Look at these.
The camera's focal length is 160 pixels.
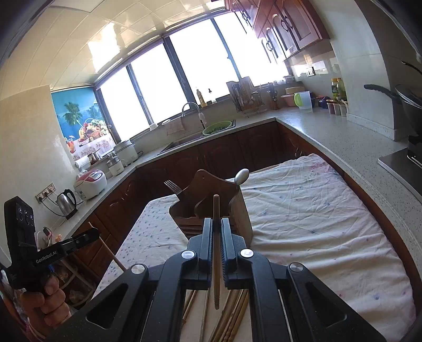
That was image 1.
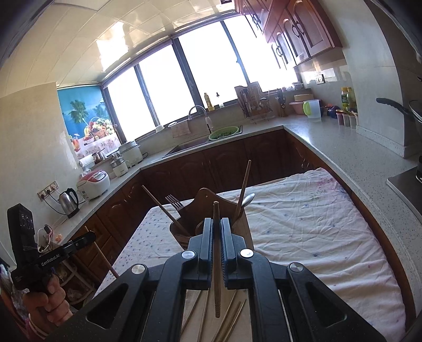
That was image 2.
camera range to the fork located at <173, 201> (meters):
0.36
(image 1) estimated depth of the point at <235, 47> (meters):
1.47
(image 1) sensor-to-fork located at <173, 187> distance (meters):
0.37
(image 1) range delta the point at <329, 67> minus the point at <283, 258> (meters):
0.49
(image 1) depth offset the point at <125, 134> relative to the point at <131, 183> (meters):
0.72
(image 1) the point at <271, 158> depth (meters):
1.35
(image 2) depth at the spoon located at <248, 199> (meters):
0.28
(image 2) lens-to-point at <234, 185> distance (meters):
1.48
